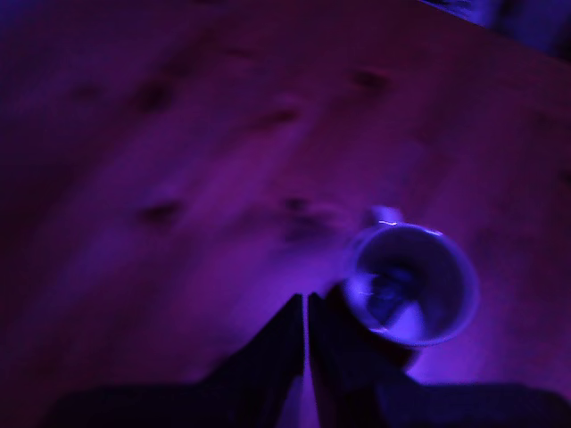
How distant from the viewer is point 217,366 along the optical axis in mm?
311

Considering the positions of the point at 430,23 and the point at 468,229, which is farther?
the point at 430,23

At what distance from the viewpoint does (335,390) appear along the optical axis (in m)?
0.077

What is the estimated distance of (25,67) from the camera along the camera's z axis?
1.450 ft

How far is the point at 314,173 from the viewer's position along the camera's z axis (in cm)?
39.0

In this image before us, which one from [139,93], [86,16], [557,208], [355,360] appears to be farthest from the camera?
[86,16]

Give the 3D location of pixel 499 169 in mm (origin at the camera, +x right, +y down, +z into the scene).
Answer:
(206, -47, 395)

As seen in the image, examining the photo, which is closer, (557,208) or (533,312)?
(533,312)

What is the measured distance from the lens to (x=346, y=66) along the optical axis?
0.452 m

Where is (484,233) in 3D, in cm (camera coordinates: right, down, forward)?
(17.6, 1.4, 36.5)

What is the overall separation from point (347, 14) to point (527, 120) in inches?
9.41

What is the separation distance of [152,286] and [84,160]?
15.0 cm

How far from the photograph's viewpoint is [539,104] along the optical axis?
432 mm

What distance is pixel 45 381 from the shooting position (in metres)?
0.304

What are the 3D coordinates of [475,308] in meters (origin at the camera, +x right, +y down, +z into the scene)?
(0.155, 0.076, 0.334)

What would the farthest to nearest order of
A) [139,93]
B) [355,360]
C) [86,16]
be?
1. [86,16]
2. [139,93]
3. [355,360]

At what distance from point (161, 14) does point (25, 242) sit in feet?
1.000

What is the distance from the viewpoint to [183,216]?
1.204ft

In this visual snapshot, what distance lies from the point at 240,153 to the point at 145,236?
0.120 m

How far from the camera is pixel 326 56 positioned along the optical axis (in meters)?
0.458

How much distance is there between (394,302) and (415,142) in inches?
7.38

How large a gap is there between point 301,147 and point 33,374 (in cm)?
29.6

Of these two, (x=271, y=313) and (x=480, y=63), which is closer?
(x=271, y=313)
